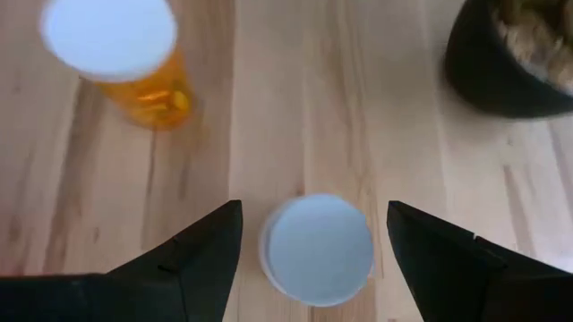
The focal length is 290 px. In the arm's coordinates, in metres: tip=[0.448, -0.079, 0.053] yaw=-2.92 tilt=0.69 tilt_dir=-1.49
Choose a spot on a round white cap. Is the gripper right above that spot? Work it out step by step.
Round white cap: at (110, 36)
Spot straight below the gripper: (320, 210)
Offset right in the image ≈ -0.080 m
Offset up in the image ≈ 0.062 m
Image right, in the arm's axes = (cos(yaw), sin(yaw)) = (cos(-2.92), sin(-2.92)) = (-0.976, -0.220)
Image up, in the arm's axes = (-sin(yaw), cos(yaw)) = (0.220, -0.976)
Move = offset right · image right + offset up · image up = -0.080 · (-0.976, -0.220) + 0.062 · (0.220, -0.976) = (0.092, -0.043) m
New position = tip + move = (0.448, -0.079) + (0.092, -0.043) = (0.540, -0.122) m
Length of the move = √(0.092² + (-0.043)²) = 0.102 m
Lined up (within 0.02 m)? 0.102 ≥ 0.02, so no
